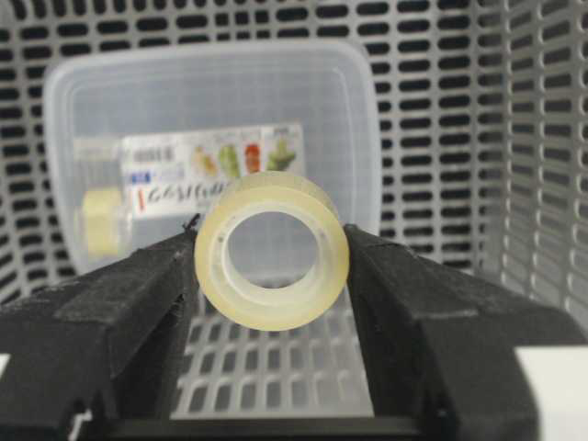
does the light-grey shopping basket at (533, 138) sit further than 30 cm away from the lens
Yes

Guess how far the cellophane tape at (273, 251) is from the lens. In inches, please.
About 15.1 in.

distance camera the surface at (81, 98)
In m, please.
It's roughly 0.363 m from the lens.

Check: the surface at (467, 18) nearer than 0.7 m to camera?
Yes

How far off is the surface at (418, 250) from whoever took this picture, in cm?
It's about 46.2 cm away.

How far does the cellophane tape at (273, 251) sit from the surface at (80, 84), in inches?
About 6.3 in apart.

